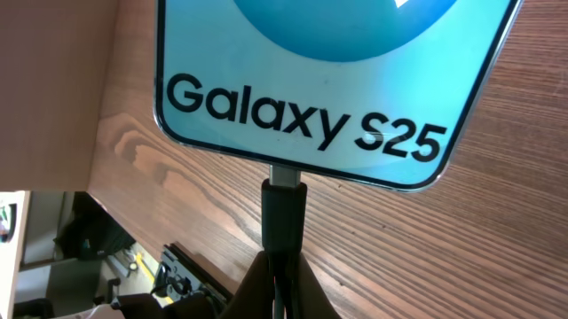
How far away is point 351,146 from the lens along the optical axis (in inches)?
2.64

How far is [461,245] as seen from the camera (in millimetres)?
257

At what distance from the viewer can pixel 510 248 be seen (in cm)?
23.6

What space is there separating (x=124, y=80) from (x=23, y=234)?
1.76m

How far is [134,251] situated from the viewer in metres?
2.29

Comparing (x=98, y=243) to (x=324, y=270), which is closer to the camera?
(x=324, y=270)

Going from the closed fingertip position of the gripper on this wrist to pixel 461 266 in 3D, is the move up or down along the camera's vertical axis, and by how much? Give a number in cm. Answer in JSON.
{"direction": "down", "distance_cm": 6.2}

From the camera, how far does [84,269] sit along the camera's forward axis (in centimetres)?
243.1

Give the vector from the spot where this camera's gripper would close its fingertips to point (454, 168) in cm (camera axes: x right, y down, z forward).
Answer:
(16.0, -2.6, 16.8)

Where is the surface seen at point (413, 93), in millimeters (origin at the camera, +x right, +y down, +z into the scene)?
(28, -14, 62)

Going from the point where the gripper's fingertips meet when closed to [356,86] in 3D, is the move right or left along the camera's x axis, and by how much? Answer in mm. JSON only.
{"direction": "right", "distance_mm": 17}

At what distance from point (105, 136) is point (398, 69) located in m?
0.78

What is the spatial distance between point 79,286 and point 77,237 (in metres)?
0.66

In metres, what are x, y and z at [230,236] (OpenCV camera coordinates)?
(-0.076, 0.117, 0.432)

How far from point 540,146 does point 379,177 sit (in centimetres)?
24.5

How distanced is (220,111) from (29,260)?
2.86m

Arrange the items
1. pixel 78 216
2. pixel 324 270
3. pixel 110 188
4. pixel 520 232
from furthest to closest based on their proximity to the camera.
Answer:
pixel 78 216, pixel 110 188, pixel 324 270, pixel 520 232

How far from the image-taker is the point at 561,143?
0.725 feet

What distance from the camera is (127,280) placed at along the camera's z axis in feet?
7.69

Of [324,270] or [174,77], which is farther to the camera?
[324,270]

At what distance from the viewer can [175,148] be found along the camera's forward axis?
20.48 inches

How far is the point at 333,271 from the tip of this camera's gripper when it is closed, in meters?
0.26

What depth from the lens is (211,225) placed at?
45.8 cm

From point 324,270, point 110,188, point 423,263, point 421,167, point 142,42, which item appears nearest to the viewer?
point 421,167

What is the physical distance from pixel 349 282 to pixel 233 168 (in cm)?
22.2

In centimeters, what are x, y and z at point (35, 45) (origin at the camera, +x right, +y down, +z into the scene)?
(-51.1, -23.6, 59.4)

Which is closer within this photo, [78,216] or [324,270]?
[324,270]
